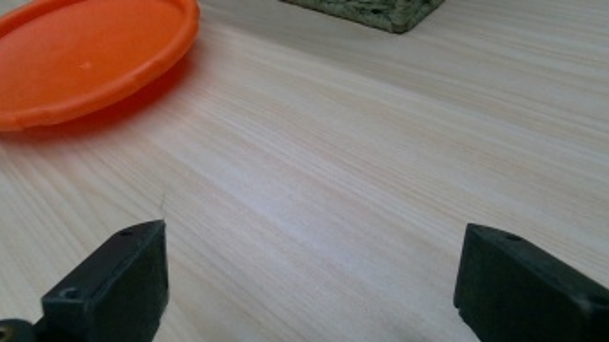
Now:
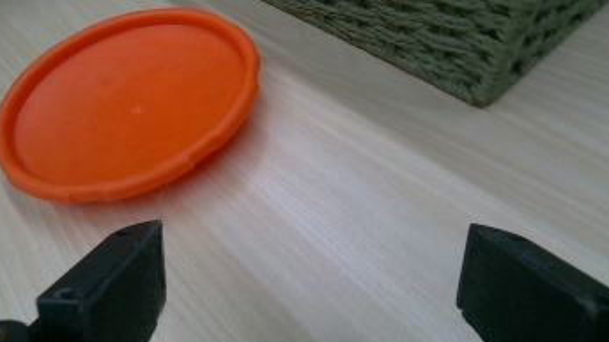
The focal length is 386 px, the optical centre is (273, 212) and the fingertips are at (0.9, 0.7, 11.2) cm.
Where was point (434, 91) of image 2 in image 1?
[359, 27]
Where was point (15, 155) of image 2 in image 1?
out of view
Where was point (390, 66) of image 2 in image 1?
[319, 14]
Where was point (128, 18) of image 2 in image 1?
out of view
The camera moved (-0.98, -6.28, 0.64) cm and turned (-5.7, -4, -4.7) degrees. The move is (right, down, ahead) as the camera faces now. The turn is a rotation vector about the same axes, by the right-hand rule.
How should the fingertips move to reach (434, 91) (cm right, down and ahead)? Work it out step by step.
Same point in image 1: (359, 27)
Lens distortion: small
With the camera's turn undone = (359, 27) rotated by (5.7, 4, 4.7) degrees = (411, -18)
Parallax in y = -18 - 91 = -109 px
Pixels from centre = -18 - 212 = -230 px
Depth = (focal length × move down - pixels from centre × move ahead) / parallax = (386 × (-6.28) - (-230) × 0.64) / (-109) = (-2424.08 - (-147.2)) / (-109) = -2276.88 / (-109) = 20.9 cm
Right of the camera = (x - centre x) × depth / focal length = (434 - 273) × 20.9 / 386 = 8.7 cm
Down from the camera = (y - centre y) × depth / focal length = (91 - 212) × 20.9 / 386 = -6.6 cm
From the fingertips = (right, down, depth) - fingertips = (8.7, -6.6, 20.9) - (0.9, 0.7, 11.2) = (7.8, -7.3, 9.7) cm
If I closed now, would that point be between the fingertips? no
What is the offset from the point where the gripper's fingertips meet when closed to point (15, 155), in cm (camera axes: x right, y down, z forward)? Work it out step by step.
Same point in image 1: out of view, so can't triangulate
Depth ≈ 20.0 cm
Right of the camera = (x - centre x) × depth / focal length = (15 - 273) × 20.0 / 386 = -13.4 cm
Down from the camera = (y - centre y) × depth / focal length = (155 - 212) × 20.0 / 386 = -3.0 cm
From the fingertips = (right, down, depth) - fingertips = (-13.4, -3.0, 20.0) - (0.9, 0.7, 11.2) = (-14.3, -3.7, 8.8) cm
If I closed now, would that point be between the fingertips? no
